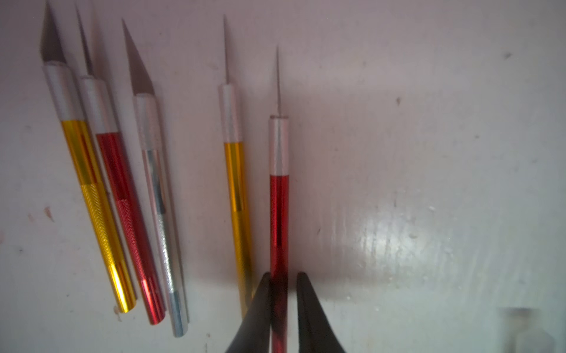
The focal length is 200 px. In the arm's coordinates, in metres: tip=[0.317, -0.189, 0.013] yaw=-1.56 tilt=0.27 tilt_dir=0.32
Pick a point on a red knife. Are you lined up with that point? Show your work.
Red knife: at (279, 199)
Where the gripper would land: (283, 285)
Offset right in the picture ≈ -0.002 m
Offset up in the picture ≈ 0.043 m
Picture right, in the arm's axes = (cos(yaw), sin(yaw)) = (cos(-1.56), sin(-1.56)) = (0.011, -1.000)
Picture up, in the arm's axes = (-sin(yaw), cos(yaw)) = (1.000, 0.011)
Move = offset right · picture right + offset up · picture up = -0.002 · (0.011, -1.000) + 0.043 · (1.000, 0.011) = (0.043, 0.002) m
New position = tip + move = (0.317, -0.189) + (0.043, 0.002) = (0.360, -0.187) m
Length of the move = √(0.043² + 0.002²) = 0.043 m
Lined up (within 0.02 m)? 0.043 ≥ 0.02, so no
